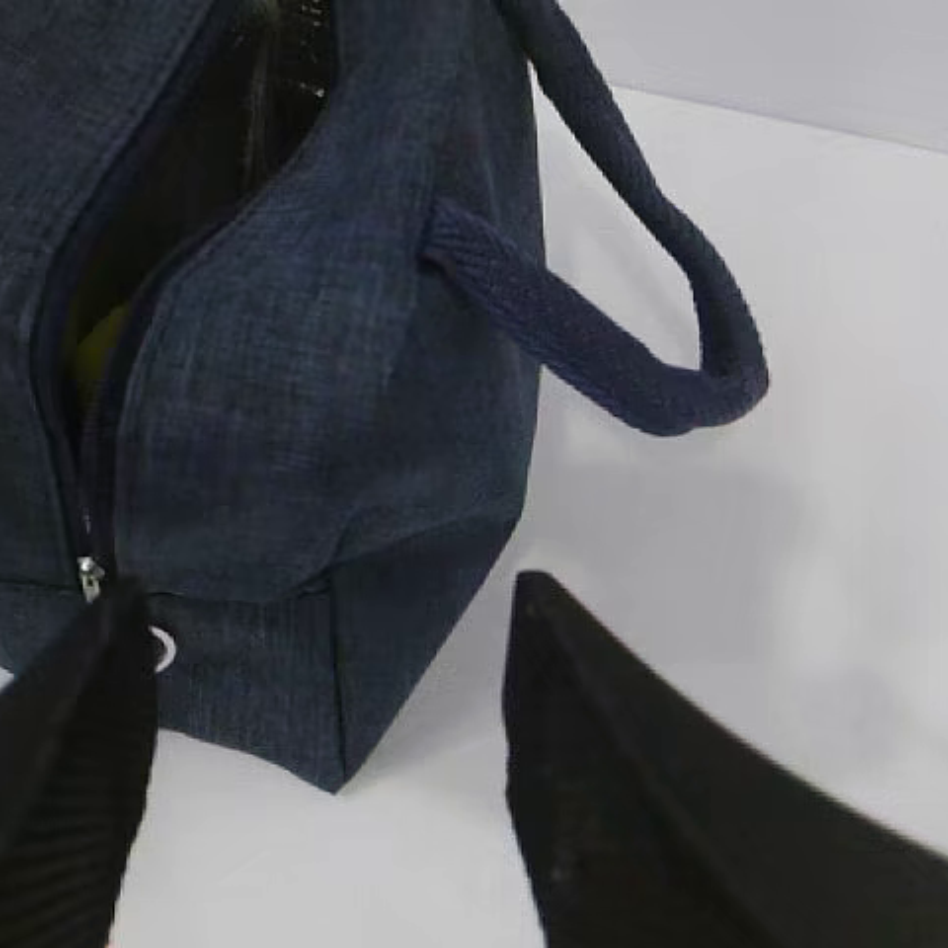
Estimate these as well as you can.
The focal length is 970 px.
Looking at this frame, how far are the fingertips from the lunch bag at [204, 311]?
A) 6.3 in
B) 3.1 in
B
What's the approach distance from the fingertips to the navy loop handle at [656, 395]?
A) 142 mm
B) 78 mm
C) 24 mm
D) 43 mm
B
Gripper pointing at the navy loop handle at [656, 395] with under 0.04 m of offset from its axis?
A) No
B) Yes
A
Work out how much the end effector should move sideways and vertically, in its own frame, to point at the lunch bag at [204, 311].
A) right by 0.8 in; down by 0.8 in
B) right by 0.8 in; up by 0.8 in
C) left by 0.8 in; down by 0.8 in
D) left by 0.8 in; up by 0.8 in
D
